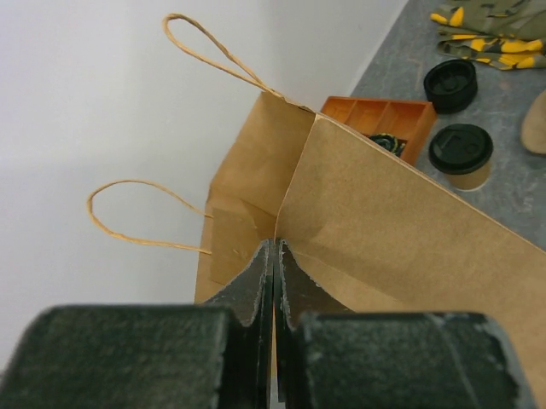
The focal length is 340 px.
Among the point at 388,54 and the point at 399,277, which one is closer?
the point at 399,277

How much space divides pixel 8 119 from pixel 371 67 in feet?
2.504

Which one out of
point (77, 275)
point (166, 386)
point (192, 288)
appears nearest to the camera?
point (166, 386)

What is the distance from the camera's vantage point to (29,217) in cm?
51.5

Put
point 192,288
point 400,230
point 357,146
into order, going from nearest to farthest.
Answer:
point 357,146 → point 400,230 → point 192,288

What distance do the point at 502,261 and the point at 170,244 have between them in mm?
590

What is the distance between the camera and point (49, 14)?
461 mm

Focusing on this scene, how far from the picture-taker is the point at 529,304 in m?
0.212

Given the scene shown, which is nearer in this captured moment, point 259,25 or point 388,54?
point 259,25

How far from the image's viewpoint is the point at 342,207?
0.540 feet

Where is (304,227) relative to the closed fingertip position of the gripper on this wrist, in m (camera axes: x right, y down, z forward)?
(0.015, -0.008, 0.017)

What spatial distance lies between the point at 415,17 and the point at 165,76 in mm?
652

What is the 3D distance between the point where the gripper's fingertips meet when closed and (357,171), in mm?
53

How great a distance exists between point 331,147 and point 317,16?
2.318 feet

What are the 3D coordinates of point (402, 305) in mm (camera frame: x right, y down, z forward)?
(72, 58, 194)

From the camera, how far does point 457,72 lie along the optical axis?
635 mm

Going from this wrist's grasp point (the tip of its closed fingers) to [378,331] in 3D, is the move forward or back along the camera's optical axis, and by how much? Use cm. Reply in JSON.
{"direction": "back", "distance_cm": 11.7}

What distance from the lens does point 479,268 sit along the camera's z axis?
0.193 metres

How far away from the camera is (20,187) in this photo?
1.631 ft

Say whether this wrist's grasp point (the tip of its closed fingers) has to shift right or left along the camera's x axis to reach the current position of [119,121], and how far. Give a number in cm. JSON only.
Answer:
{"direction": "left", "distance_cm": 26.3}

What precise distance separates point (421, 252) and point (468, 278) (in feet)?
0.130

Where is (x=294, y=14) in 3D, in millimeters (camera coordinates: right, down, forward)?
(35, -401, 696)

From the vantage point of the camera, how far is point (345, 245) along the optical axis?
0.174m

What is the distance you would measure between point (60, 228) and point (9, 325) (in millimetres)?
176

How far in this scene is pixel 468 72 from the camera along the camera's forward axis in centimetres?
61.8

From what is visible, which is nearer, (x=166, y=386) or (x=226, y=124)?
(x=166, y=386)

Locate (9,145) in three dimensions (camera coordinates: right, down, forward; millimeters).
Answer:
(-386, -87, 476)
